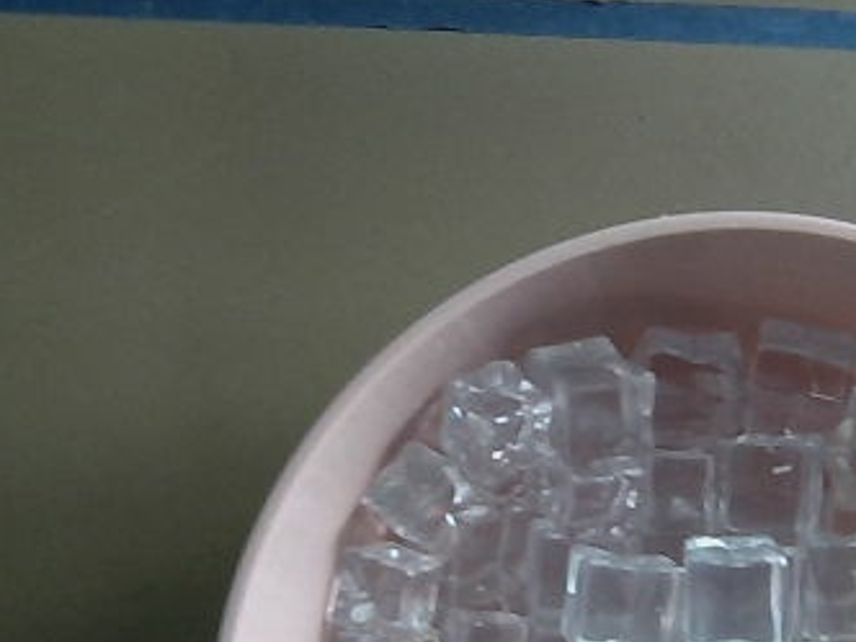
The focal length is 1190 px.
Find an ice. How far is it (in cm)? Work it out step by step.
Position in the image: (692, 364)
Endpoints: (687, 331), (687, 444)
Size in the image = 444 - 331 = 113 px
Physical size ≈ 2.6 cm
Distance from the camera = focal length * physical size / size in the image = 1190 * 2.6 / 113 = 27.4 cm
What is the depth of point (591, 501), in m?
0.270
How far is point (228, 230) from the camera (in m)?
0.315
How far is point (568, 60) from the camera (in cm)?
31.8
